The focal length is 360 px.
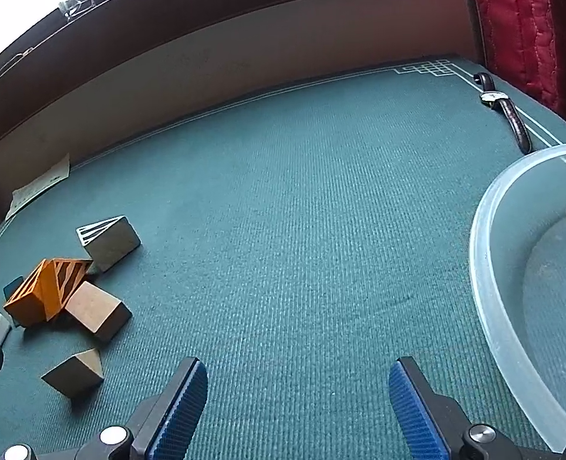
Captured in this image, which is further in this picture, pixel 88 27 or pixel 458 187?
pixel 88 27

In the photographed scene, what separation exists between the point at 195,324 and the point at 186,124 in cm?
36.4

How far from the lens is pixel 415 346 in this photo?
14.9 cm

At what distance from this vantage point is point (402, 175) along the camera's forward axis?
251mm

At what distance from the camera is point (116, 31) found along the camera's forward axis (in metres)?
0.474

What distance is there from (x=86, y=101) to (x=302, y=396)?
1.992 feet

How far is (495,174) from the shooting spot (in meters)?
0.225

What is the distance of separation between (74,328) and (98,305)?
40 millimetres

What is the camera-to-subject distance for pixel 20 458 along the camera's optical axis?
0.056 meters

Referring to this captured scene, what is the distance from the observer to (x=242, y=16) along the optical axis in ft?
1.532

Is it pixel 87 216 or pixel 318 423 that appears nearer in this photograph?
pixel 318 423

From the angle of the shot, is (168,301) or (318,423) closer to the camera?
(318,423)

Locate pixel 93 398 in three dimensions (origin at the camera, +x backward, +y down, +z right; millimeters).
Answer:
(-174, 95, -113)

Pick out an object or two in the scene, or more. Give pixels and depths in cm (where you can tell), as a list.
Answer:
- wristwatch (507, 108): 26.1 cm
- clear plastic bowl (498, 278)

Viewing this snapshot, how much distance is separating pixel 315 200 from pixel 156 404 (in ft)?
0.634

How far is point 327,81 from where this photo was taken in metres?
0.465

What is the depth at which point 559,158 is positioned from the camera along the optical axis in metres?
0.171

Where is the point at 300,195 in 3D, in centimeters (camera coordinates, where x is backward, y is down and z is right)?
(-26.7, -2.5, 1.3)
